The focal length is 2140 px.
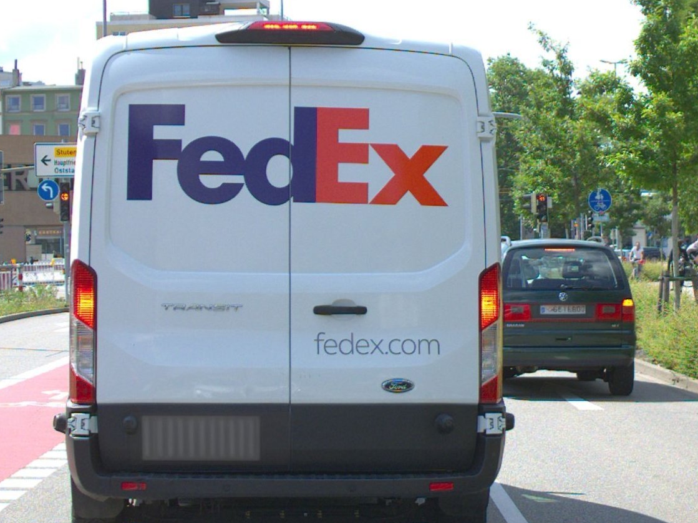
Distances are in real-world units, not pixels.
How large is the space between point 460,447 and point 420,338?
0.50 metres

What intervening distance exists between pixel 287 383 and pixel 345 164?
976 mm

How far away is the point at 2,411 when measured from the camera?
815 inches

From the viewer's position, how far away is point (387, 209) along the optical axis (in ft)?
30.5

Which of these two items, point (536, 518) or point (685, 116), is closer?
point (536, 518)

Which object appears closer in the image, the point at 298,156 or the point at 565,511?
the point at 298,156

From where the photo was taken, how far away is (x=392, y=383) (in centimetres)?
919

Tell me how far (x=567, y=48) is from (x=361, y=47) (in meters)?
37.1

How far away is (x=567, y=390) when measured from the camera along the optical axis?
24.4m

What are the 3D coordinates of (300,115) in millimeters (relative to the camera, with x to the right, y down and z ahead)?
(-210, -628, 9289)

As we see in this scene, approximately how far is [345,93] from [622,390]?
15.5 meters

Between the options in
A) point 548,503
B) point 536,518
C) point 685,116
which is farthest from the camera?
point 685,116

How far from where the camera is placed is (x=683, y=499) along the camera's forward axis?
13.4 meters

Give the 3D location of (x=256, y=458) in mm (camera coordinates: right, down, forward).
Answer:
(-398, 845, 9215)

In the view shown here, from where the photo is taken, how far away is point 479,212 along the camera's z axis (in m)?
9.35

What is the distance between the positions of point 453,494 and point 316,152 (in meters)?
1.59

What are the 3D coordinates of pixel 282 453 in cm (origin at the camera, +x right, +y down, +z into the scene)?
(-29, 83, 926)

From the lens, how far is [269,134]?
9238mm

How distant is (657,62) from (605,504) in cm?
1899

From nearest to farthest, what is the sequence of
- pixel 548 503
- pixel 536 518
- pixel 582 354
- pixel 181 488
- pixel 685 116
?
pixel 181 488 < pixel 536 518 < pixel 548 503 < pixel 582 354 < pixel 685 116

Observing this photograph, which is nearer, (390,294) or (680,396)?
(390,294)

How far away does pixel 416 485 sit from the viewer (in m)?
9.26

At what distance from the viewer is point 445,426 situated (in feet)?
30.3
